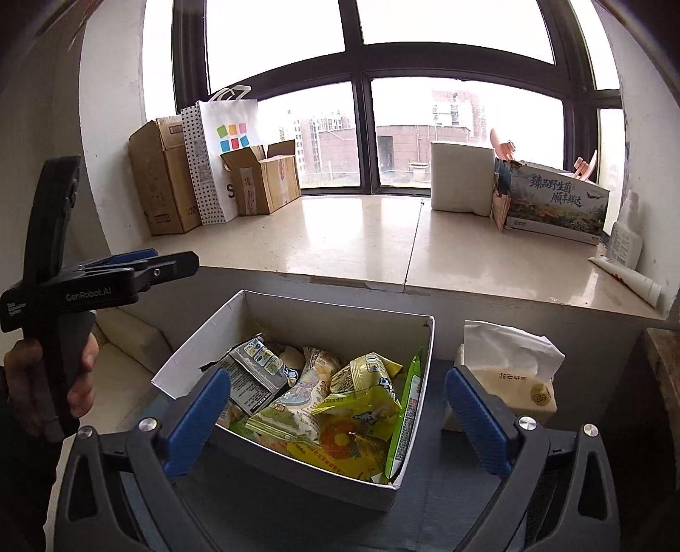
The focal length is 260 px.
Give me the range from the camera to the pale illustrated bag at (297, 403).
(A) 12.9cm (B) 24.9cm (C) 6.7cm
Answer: B
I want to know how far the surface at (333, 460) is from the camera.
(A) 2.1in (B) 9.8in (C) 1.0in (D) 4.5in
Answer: B
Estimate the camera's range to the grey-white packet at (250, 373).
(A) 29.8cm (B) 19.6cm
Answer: A
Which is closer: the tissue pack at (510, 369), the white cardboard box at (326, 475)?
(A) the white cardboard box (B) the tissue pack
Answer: A
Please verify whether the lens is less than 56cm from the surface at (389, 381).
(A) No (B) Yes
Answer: B
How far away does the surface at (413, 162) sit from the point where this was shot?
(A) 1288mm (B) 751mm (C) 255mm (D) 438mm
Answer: B
